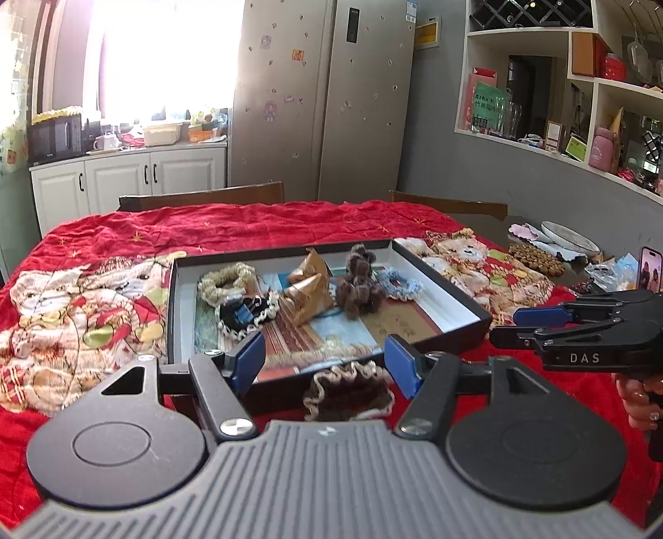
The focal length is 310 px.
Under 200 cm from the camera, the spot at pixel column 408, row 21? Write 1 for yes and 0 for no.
1
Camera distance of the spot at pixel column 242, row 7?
~99.7 cm
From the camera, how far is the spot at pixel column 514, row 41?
~90.3 cm
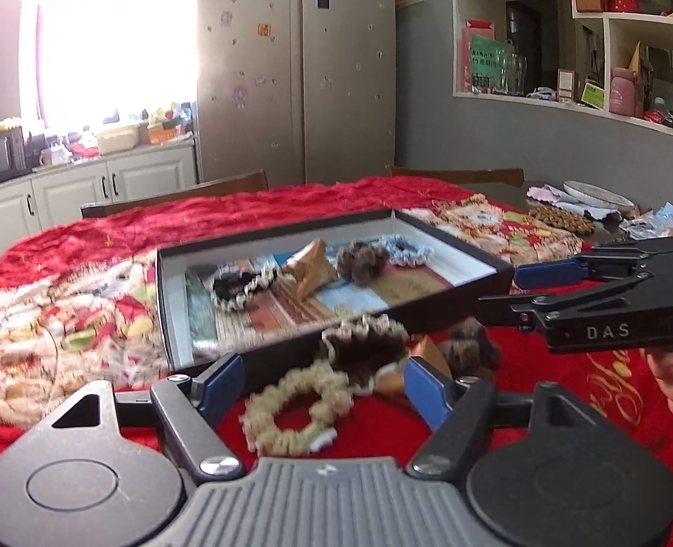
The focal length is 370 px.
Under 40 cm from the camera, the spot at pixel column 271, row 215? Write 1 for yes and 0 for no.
0
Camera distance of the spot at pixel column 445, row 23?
~125.0 cm
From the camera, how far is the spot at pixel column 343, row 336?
~23.6 cm
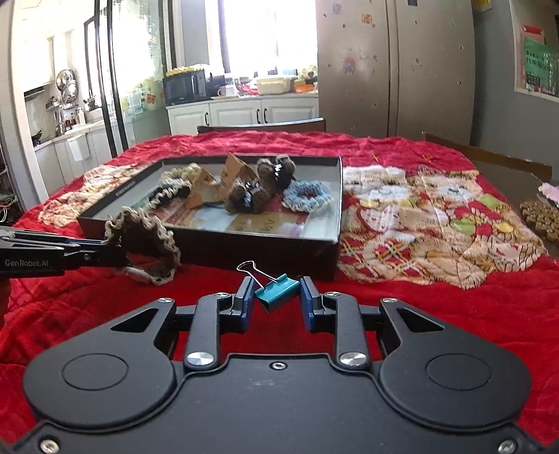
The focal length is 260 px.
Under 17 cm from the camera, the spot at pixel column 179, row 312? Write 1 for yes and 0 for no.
1
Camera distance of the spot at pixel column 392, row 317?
~7.4 cm
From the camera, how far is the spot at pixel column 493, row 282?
~18.0 cm
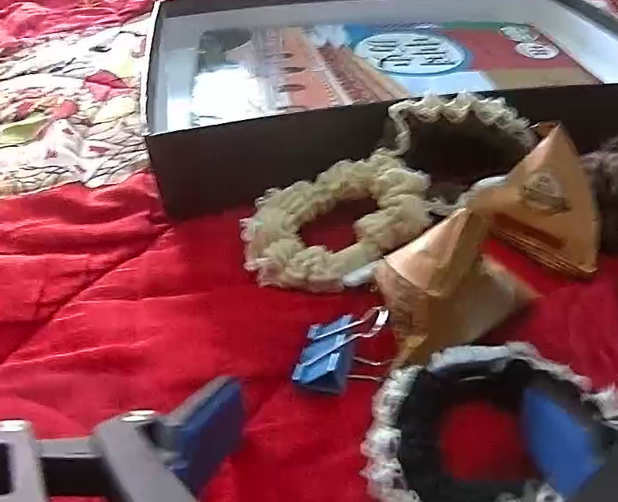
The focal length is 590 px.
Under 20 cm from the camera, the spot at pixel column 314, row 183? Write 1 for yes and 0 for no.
0
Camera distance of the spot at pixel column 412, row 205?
~21.8 cm
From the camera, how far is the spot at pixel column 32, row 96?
~36.8 cm
